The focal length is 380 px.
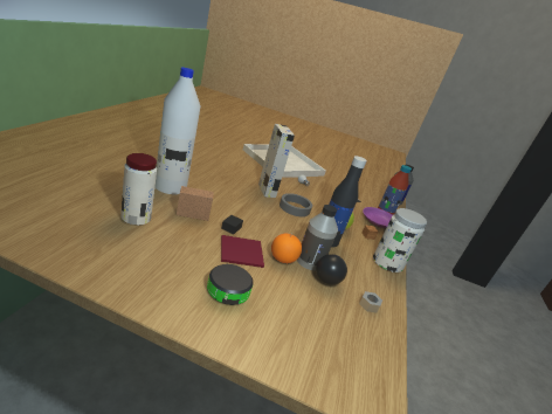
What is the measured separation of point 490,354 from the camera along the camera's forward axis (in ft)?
6.249

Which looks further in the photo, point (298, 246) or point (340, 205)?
point (340, 205)

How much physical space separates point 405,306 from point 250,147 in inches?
32.82

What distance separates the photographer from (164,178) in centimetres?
97.5

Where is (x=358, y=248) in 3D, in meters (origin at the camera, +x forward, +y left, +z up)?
(1.010, -0.213, -0.108)

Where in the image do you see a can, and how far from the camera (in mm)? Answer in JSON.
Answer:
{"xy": [229, 284], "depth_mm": 692}

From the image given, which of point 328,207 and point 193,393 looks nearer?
point 328,207

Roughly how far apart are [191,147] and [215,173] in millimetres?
226

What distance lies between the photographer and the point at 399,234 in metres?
0.902

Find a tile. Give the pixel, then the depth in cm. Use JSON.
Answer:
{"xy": [241, 252], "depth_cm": 84.2}

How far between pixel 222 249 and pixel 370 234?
1.444 feet

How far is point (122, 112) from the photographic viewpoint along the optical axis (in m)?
1.444

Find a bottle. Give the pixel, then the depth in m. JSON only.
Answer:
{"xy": [177, 135], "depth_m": 0.921}

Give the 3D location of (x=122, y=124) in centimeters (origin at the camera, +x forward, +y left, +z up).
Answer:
(133.9, 54.9, 29.5)

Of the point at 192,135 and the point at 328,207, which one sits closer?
the point at 328,207

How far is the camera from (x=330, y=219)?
2.708 feet

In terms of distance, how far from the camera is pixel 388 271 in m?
0.949

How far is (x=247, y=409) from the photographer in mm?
1285

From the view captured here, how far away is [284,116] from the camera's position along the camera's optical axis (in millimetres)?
2035

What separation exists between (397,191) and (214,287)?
2.404ft
